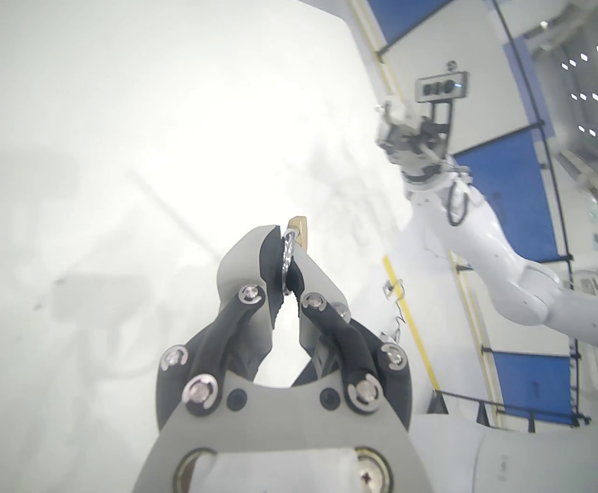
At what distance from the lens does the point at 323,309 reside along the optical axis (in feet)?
0.290

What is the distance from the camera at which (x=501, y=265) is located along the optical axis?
391 mm

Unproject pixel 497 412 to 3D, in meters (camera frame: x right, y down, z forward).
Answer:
(3.088, 2.492, 3.005)

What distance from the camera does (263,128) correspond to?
0.326 meters

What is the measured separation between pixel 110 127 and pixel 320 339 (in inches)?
10.24

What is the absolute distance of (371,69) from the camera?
2455 mm

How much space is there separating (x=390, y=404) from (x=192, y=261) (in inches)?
8.80

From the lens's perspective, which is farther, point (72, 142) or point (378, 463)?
point (72, 142)

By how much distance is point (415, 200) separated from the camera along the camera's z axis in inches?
16.42

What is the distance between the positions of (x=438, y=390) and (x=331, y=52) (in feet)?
9.508

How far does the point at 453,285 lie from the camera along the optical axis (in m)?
3.001

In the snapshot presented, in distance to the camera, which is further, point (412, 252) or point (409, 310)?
point (412, 252)

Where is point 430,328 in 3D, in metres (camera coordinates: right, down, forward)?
(1.521, 0.891, 2.358)

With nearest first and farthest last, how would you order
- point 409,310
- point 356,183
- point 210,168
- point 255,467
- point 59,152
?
1. point 255,467
2. point 59,152
3. point 210,168
4. point 356,183
5. point 409,310

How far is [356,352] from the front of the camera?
0.072 m

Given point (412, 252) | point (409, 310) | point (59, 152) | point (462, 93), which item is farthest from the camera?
point (412, 252)

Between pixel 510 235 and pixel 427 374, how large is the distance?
186.5 centimetres

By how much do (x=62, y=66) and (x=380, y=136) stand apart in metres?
0.338

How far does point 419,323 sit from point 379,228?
7.047 ft

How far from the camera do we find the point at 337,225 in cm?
42.1

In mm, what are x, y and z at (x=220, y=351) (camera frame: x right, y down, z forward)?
(-22, 33, 70)

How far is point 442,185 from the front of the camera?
36.0 centimetres

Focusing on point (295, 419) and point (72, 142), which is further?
point (72, 142)
